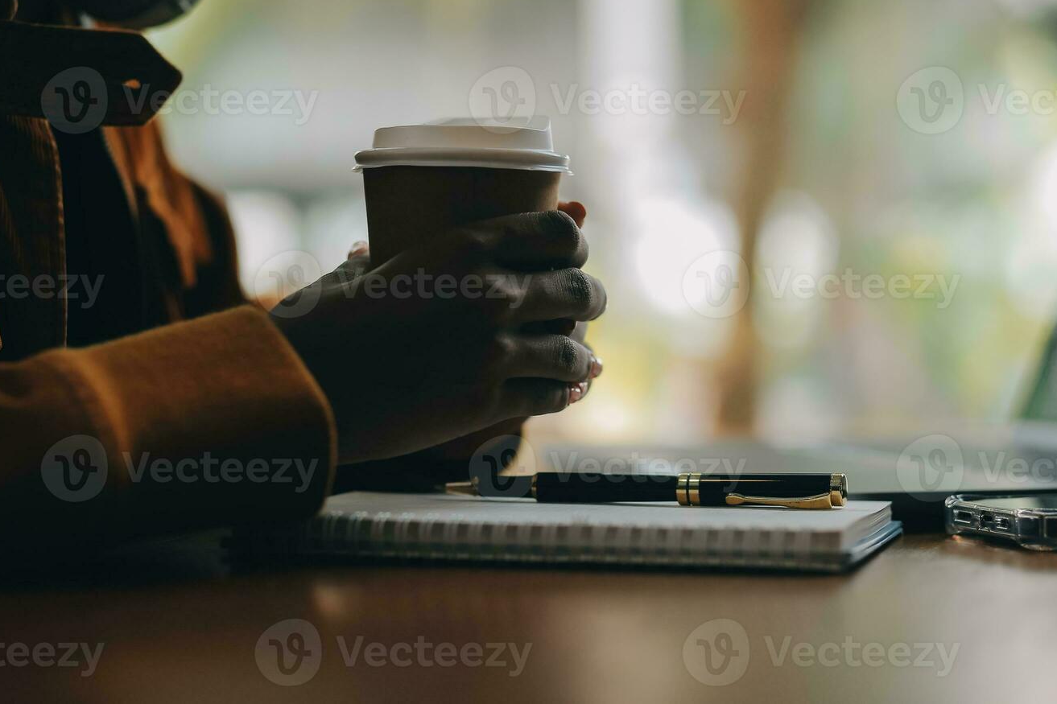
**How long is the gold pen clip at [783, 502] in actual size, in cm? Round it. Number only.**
4

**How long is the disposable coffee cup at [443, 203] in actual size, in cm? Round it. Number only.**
14

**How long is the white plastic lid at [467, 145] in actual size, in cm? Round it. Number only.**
8

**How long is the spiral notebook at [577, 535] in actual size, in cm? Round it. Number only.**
22

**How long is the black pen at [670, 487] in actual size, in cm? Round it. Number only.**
15

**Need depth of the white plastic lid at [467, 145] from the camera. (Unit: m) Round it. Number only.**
0.60

